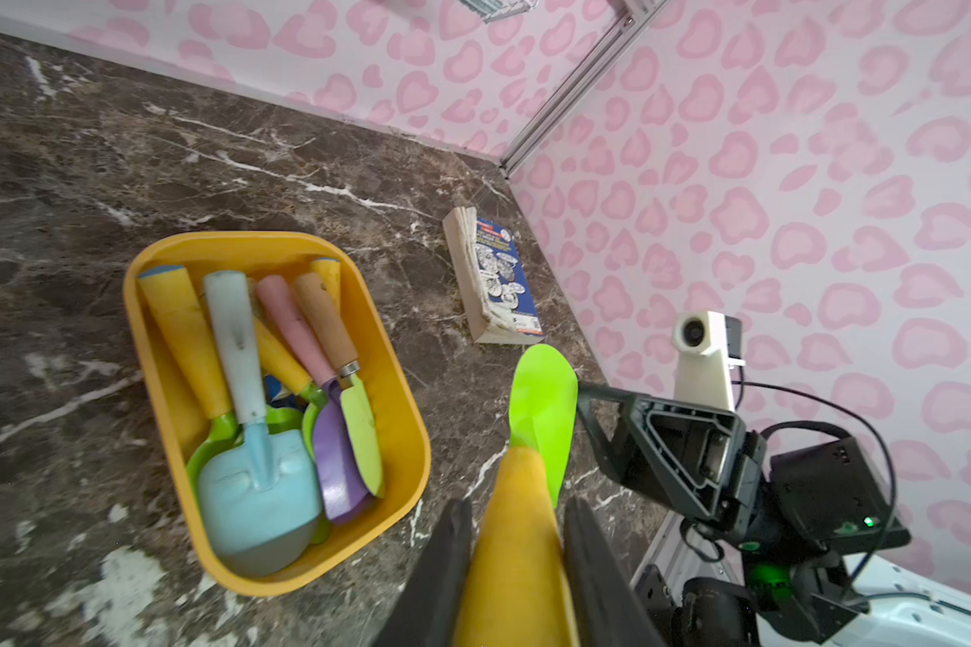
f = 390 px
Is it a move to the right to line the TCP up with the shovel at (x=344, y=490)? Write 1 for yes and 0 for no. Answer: 0
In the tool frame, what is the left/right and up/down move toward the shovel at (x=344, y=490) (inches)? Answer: The gripper should go 5.2 in to the left and 6.6 in down.
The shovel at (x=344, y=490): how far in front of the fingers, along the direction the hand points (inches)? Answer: 5.6 in more.
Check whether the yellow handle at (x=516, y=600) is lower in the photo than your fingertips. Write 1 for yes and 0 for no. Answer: 1.
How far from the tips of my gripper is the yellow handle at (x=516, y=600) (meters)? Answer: Around 0.034 m to the yellow handle at (x=516, y=600).
